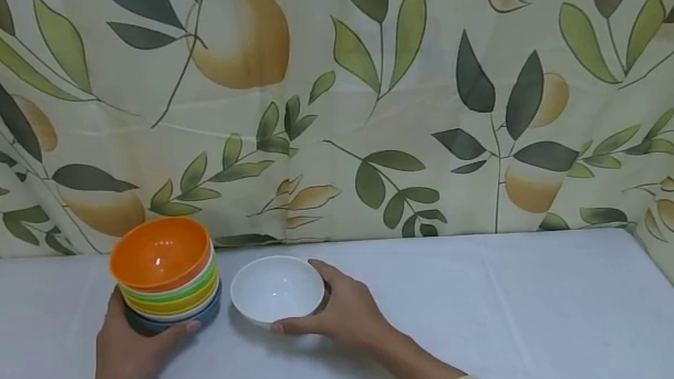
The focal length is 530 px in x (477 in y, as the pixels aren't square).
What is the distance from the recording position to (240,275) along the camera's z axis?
63.5 cm

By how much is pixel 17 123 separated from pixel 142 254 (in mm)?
204

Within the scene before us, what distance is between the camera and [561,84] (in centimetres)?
63.1

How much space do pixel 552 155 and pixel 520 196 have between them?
0.084m

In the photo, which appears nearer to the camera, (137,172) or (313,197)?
(137,172)

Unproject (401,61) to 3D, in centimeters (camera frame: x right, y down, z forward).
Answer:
(6.7, -14.7, 57.4)

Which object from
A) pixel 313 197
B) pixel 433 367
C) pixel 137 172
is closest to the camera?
pixel 433 367

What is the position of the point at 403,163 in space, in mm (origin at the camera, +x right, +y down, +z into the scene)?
(83, -35, 673)

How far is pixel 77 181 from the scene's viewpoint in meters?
0.622

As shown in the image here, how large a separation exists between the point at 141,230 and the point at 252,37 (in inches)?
10.50

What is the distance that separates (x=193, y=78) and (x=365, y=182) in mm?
258

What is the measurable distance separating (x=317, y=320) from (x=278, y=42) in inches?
12.68

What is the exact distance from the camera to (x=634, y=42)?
57.3 centimetres

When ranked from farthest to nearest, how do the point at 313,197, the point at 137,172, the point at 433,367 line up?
the point at 313,197, the point at 137,172, the point at 433,367

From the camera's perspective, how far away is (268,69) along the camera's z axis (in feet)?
1.840

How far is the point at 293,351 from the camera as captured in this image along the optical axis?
619mm

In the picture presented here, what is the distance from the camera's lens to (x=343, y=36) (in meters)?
0.546

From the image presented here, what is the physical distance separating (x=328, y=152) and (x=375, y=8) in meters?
0.189

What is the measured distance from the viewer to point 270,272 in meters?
0.648

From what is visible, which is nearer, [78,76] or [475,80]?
[78,76]

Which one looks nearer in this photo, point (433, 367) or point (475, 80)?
point (433, 367)

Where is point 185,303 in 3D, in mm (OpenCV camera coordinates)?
(-171, 143, 584)

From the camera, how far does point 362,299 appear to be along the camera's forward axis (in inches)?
22.63
